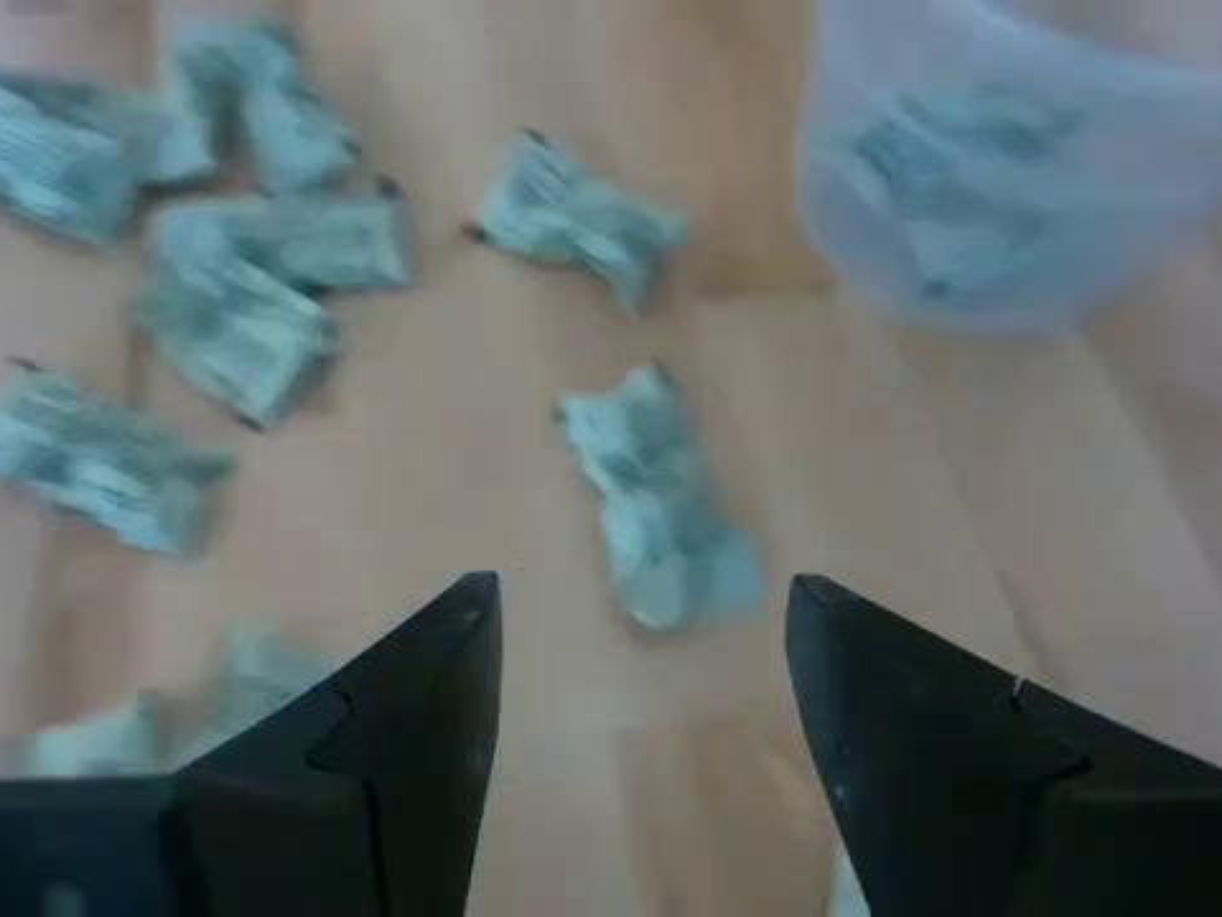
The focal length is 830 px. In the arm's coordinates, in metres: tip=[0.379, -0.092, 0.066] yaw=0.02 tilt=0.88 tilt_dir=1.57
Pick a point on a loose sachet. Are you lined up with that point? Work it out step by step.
Loose sachet: pixel (660, 500)
Spot straight below the gripper: (619, 713)
Offset right in the image ≈ 0.009 m
Offset up in the image ≈ 0.040 m
Image right, in the arm's axes = (cos(yaw), sin(yaw)) = (cos(0.02), sin(0.02)) = (1.000, 0.020)
Image up, in the arm's axes = (-sin(yaw), cos(yaw)) = (-0.020, 1.000)
Move = offset right * image right + offset up * image up = 0.009 * (1.000, 0.020) + 0.040 * (-0.020, 1.000) = (0.008, 0.040) m
Target = tip + move = (0.379, -0.092) + (0.008, 0.040) = (0.387, -0.052) m
Length of the move = sqrt(0.008^2 + 0.040^2) = 0.041 m
Lined up (within 0.02 m)? 0.041 >= 0.02, so no
